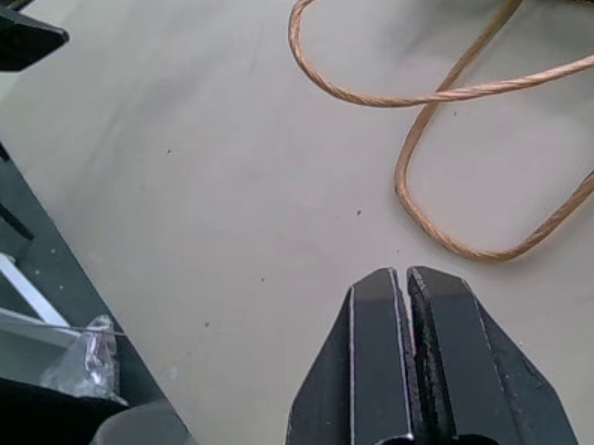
Of the two, pixel [68, 201] and pixel [537, 155], which is closest to the camera?
Pixel [537, 155]
Depth-wise, which is further back, pixel [500, 2] or pixel [21, 63]?
Pixel [21, 63]
Tell me the distance from the camera to pixel [251, 283]. Answer in inches. Round it.
Approx. 9 inches
Measure how far pixel [500, 2] and pixel [537, 155] are from each other. Answer in inches. Round it.
Approx. 3 inches
Looking at this photo, what's the depth of pixel [518, 213]? Answer in inches. Round it.
Approx. 7 inches
